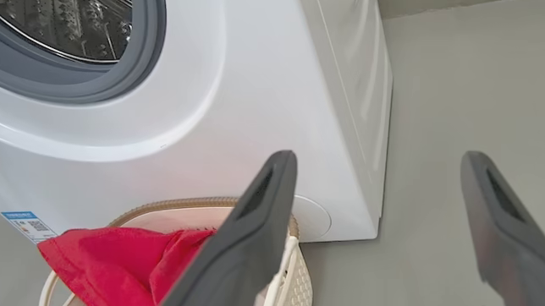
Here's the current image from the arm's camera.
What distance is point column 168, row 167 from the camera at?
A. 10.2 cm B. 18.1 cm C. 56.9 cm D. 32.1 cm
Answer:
C. 56.9 cm
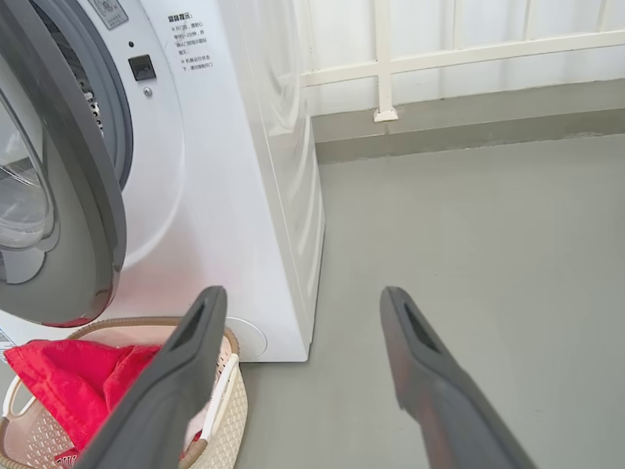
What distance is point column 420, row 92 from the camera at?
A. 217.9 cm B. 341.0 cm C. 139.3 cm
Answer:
C. 139.3 cm
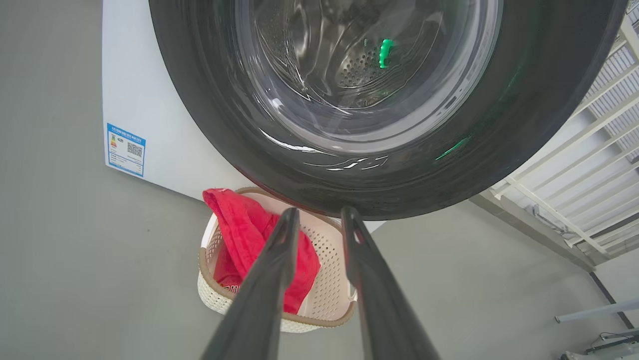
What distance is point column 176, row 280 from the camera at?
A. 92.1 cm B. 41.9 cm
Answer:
B. 41.9 cm
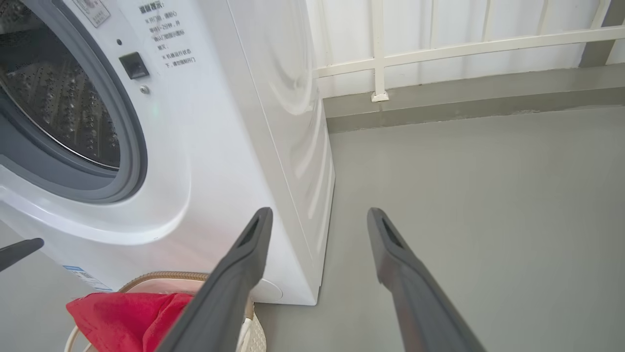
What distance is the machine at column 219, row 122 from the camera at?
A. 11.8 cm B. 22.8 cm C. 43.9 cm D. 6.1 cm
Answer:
B. 22.8 cm
